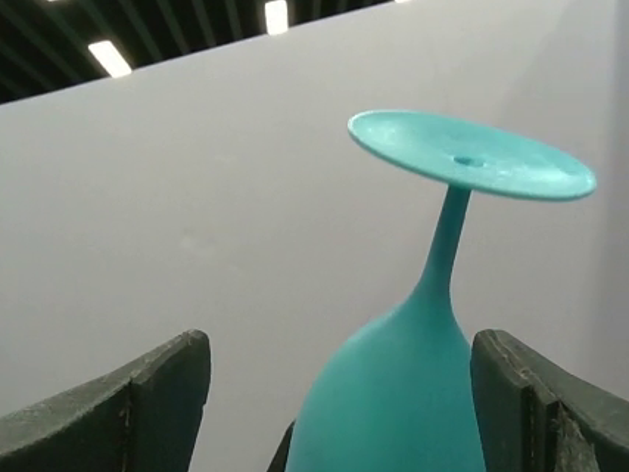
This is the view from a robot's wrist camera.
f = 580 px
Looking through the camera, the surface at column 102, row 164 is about 0.76 m away.
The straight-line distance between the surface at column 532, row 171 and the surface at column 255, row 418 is 0.61 m.
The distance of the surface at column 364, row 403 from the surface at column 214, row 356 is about 0.56 m.
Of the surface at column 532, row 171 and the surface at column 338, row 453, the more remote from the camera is the surface at column 338, row 453.
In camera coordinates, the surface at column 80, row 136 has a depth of 0.76 m.
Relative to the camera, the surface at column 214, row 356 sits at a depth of 0.72 m.
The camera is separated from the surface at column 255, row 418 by 0.71 m.
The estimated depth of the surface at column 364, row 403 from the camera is 0.19 m.
